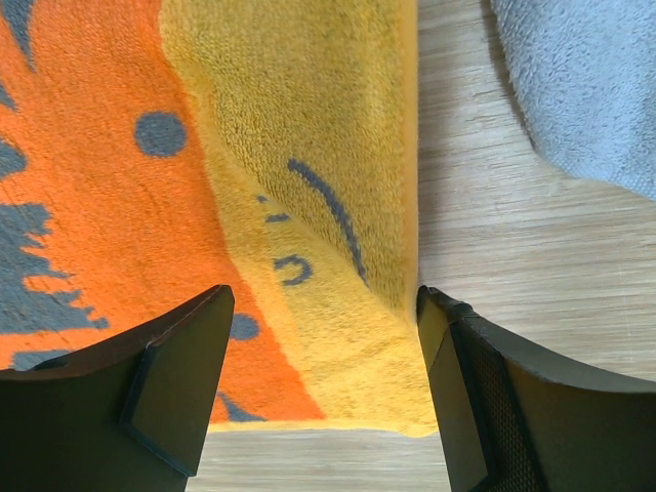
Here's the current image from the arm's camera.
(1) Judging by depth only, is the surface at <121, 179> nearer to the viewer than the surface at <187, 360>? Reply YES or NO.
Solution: NO
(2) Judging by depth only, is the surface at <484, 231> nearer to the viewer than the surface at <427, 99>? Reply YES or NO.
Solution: NO
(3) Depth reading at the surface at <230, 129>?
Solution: Somewhere near 14.4 centimeters.
